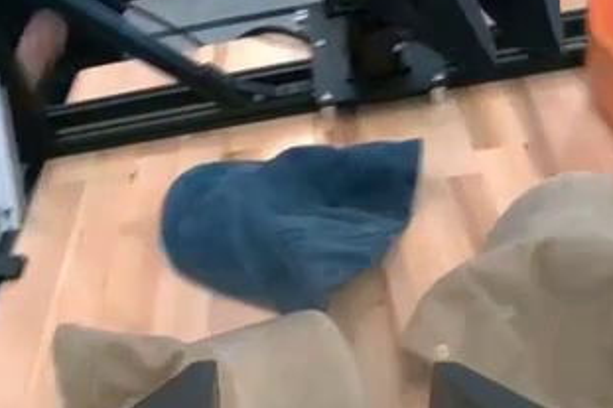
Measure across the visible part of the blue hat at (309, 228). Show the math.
Physical size ≈ 20.1 cm
Edges: (162, 237), (408, 222)
Apparent size = √((408 - 162)² + (237 - 222)²) = 246 px
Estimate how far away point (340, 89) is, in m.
0.63
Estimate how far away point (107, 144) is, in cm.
67.5
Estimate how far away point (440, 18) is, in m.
0.27
